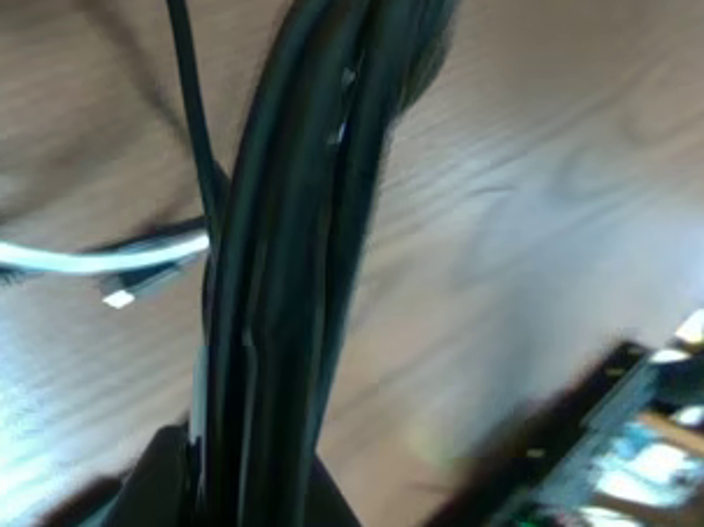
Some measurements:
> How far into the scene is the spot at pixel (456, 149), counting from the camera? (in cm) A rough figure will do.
roughly 36 cm
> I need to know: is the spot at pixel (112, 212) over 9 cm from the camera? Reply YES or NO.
YES
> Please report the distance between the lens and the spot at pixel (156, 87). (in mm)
roughly 226 mm
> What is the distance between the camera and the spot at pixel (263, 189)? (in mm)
roughly 64 mm
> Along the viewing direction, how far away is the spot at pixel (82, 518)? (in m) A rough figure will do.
roughly 0.27 m
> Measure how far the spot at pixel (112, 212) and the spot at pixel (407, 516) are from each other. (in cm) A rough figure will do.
roughly 30 cm
